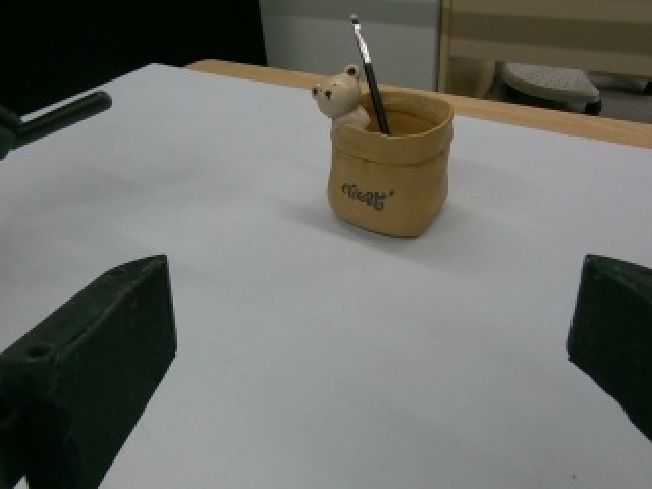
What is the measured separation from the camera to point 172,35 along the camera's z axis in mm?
1448

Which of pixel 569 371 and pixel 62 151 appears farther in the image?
pixel 62 151

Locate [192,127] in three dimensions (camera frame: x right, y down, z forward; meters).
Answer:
(-0.144, -0.127, 0.480)

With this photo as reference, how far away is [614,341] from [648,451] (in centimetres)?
14.3

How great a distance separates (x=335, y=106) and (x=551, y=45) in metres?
1.314

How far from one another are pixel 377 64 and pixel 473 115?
120.9cm

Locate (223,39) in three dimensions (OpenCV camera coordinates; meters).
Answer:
(-0.365, -0.728, 1.573)

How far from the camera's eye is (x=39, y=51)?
1142 mm

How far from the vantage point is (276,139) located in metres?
0.438

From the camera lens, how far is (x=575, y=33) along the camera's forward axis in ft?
4.042

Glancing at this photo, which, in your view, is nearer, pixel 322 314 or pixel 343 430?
pixel 343 430

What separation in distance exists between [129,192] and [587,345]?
37.8 centimetres

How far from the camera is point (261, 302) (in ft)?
0.881

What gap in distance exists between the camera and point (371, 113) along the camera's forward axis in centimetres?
30.6

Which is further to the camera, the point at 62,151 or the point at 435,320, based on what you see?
the point at 62,151

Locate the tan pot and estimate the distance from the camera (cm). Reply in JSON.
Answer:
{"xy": [390, 168], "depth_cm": 26.7}

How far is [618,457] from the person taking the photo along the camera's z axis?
180 millimetres

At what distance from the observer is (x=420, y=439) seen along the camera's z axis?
0.194m
